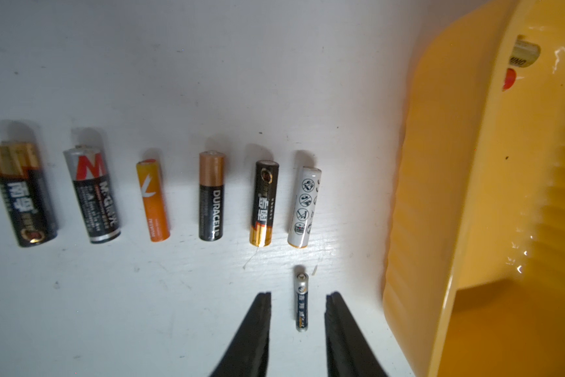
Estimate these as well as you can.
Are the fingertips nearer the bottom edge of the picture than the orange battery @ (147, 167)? Yes.
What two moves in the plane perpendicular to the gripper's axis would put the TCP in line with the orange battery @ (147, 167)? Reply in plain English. The sideways and vertical offset from the gripper's axis to the orange battery @ (147, 167) is 8.1 cm to the left and 4.0 cm up.
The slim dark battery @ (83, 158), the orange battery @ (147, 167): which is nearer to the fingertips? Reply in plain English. Relative to the fingertips, the closer of the slim dark battery @ (83, 158) and the orange battery @ (147, 167) is the orange battery.
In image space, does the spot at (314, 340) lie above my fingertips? No.
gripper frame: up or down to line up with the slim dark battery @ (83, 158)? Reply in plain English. To aim directly at the slim dark battery @ (83, 158), the end effector must shift, in its own frame, up.
